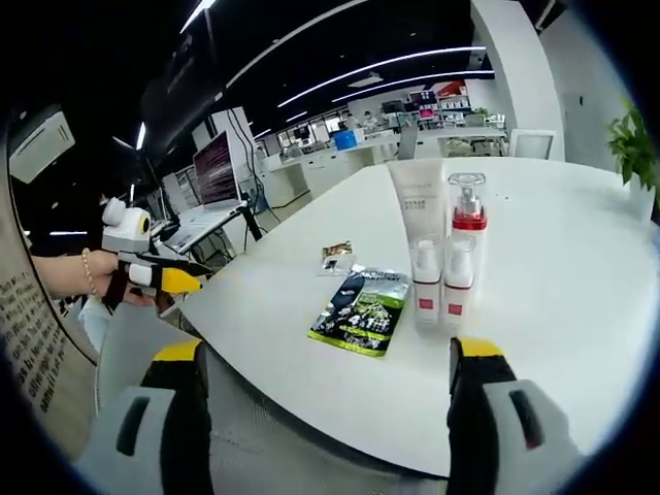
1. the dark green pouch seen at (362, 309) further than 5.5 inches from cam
Yes.
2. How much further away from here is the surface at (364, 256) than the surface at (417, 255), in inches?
Something like 9 inches.
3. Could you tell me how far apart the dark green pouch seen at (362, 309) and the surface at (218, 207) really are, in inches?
That's roughly 25 inches.
